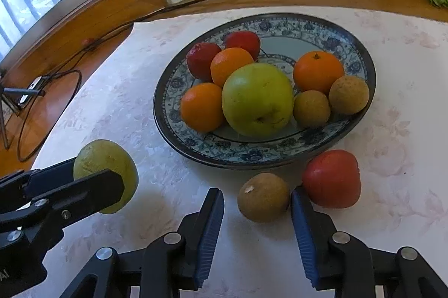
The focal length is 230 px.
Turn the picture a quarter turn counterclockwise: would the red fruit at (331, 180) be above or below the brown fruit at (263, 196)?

Above

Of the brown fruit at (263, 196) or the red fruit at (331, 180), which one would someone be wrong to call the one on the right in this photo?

The brown fruit

